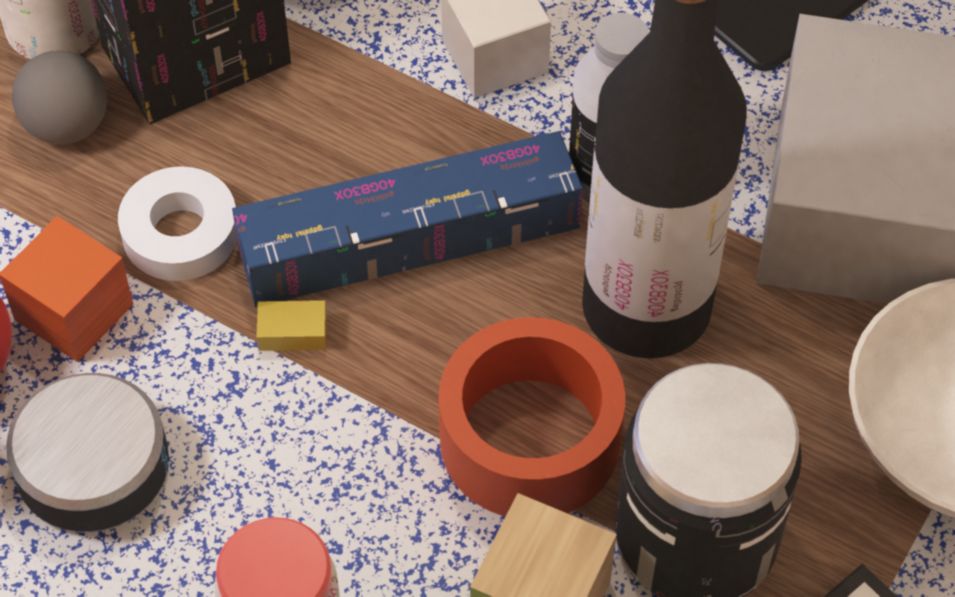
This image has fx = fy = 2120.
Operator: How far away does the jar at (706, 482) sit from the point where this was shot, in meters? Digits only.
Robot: 1.04
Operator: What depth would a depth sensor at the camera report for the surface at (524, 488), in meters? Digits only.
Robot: 1.13
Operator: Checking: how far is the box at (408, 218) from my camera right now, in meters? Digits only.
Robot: 1.22
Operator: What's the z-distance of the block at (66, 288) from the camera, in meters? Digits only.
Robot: 1.19
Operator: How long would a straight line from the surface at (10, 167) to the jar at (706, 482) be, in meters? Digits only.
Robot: 0.50
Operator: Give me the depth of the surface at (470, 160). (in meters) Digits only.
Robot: 1.24
